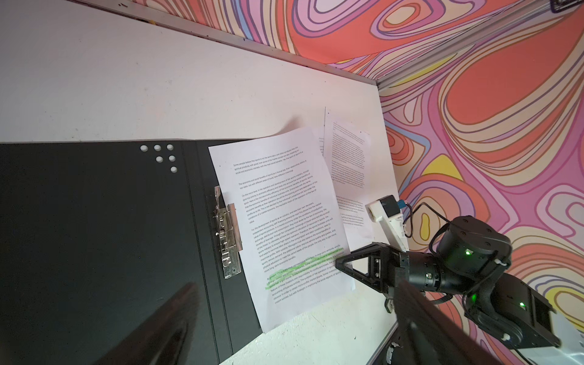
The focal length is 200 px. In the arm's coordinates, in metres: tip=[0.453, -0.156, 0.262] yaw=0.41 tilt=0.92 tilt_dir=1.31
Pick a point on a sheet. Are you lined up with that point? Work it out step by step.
Sheet: pixel (272, 172)
Spot straight below the gripper: (177, 251)
Gap right in the picture ≈ 0.150 m
Gap up in the picture ≈ 0.125 m
Picture right, in the arm's axes = (cos(yaw), sin(yaw)) = (cos(0.41), sin(0.41)) = (0.917, 0.399)
Picture up, in the arm's axes = (-sin(yaw), cos(yaw)) = (-0.399, 0.917)
Move = gap right * picture right + gap up * picture up = 0.150 * (0.917, 0.399) + 0.125 * (-0.399, 0.917) = (0.088, 0.174) m
Target = tip + move = (0.453, -0.156) + (0.088, 0.174) = (0.541, 0.018) m
Distance to move = sqrt(0.088^2 + 0.174^2) = 0.195 m
Lined up (within 0.02 m)? 0.195 >= 0.02, so no
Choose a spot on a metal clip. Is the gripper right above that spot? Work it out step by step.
Metal clip: pixel (226, 217)
Spot straight below the gripper: (177, 251)
Gap right in the picture ≈ 0.061 m
Gap up in the picture ≈ 0.043 m
Picture right, in the arm's axes = (cos(yaw), sin(yaw)) = (cos(0.41), sin(0.41)) = (0.917, 0.399)
Picture up, in the arm's axes = (-sin(yaw), cos(yaw)) = (-0.399, 0.917)
Move = gap right * picture right + gap up * picture up = 0.061 * (0.917, 0.399) + 0.043 * (-0.399, 0.917) = (0.039, 0.064) m
Target = tip + move = (0.453, -0.156) + (0.039, 0.064) = (0.492, -0.092) m
Distance to move = sqrt(0.039^2 + 0.064^2) = 0.075 m
Lined up (within 0.02 m)? 0.075 >= 0.02, so no
